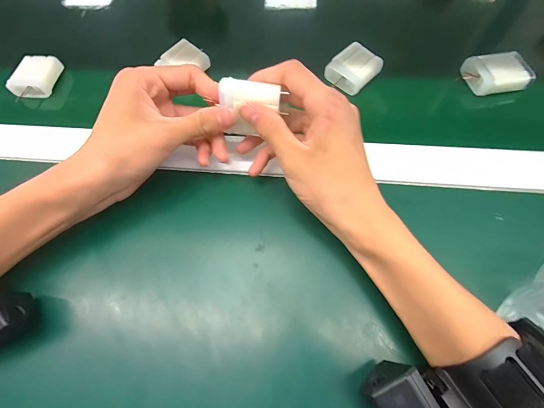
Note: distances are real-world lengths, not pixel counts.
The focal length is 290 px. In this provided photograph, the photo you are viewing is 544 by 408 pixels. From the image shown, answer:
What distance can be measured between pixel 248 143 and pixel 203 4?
90.4 cm

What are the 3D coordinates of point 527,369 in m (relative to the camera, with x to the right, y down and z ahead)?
(0.127, 0.082, 0.142)

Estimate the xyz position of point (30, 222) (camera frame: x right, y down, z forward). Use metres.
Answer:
(-0.171, 0.013, 0.204)

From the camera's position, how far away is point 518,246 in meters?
0.222

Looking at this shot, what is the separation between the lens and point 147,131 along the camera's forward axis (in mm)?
207

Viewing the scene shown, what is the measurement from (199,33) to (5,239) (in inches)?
38.25

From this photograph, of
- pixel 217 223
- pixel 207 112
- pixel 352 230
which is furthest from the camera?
pixel 217 223

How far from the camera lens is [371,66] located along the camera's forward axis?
0.988 ft

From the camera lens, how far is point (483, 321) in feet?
0.516

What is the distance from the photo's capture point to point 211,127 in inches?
8.91

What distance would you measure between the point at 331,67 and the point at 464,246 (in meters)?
0.214

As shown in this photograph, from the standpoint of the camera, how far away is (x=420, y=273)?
17.2cm

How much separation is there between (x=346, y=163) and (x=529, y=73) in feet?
0.822

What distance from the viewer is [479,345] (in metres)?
0.153

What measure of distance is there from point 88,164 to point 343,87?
9.78 inches

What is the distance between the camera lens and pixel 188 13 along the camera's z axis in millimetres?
911

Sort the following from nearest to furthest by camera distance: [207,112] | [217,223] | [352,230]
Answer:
[352,230] → [207,112] → [217,223]

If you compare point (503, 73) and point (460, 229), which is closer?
point (460, 229)

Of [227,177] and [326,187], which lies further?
[227,177]

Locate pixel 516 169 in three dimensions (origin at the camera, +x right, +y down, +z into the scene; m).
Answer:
(0.212, -0.030, 0.249)

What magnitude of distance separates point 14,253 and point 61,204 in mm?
52

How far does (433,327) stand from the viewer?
6.68 inches

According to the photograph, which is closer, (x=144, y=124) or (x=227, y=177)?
(x=144, y=124)
